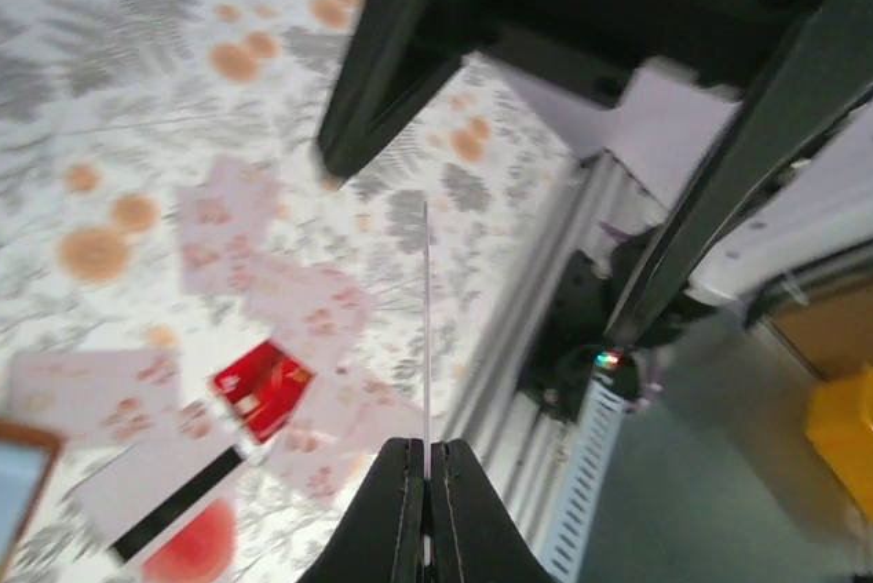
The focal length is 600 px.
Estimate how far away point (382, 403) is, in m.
0.445
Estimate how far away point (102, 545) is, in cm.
31.3
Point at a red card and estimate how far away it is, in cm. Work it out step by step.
Position in the image: (262, 383)
Endpoints: (235, 412), (298, 362)
Size in pixels = sqrt((298 - 235)^2 + (412 - 362)^2) = 80 px
Physical size: about 5.4 cm
Distance = focal length * physical size / size in pixels = 600 * 5.4 / 80 = 40.5 cm
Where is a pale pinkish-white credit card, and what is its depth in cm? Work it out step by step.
Position in the image: (99, 397)
Endpoints: (93, 351), (96, 445)
Size in pixels = sqrt((96 - 93)^2 + (445 - 351)^2) = 94 px
Physical size: about 5.4 cm
Distance = focal length * physical size / size in pixels = 600 * 5.4 / 94 = 34.5 cm
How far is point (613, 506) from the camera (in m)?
0.526
